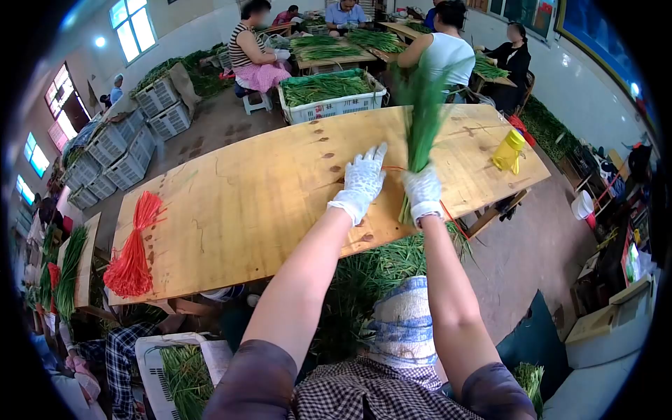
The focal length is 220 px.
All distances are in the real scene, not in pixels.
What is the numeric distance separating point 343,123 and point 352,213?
396 millimetres

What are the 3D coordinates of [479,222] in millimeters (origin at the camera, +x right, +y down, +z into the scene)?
(727, 38, 940)

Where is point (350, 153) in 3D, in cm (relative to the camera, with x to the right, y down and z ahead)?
(3.1, -16.6, 57.0)

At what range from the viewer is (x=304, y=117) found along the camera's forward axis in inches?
49.20

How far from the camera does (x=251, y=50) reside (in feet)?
4.073

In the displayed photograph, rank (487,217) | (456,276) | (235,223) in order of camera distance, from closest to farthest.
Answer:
1. (456,276)
2. (235,223)
3. (487,217)

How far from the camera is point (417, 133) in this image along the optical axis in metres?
0.419

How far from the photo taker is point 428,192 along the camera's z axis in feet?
1.230

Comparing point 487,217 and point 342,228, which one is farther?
point 487,217

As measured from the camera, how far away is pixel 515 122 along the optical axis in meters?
1.360

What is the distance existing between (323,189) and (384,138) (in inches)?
9.94

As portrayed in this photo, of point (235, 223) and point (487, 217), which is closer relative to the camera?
point (235, 223)

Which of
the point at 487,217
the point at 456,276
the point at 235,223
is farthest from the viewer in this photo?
the point at 487,217

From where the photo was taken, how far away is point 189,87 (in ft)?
6.155

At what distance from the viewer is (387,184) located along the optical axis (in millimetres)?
514

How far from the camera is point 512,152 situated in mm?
517

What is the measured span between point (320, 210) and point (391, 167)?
0.219m

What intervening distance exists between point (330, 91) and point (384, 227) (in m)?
1.306

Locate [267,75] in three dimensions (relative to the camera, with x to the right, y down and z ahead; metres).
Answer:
(-0.594, -1.156, 1.436)

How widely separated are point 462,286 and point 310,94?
1513mm

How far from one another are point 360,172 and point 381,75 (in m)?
1.348

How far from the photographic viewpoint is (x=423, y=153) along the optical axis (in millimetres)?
415
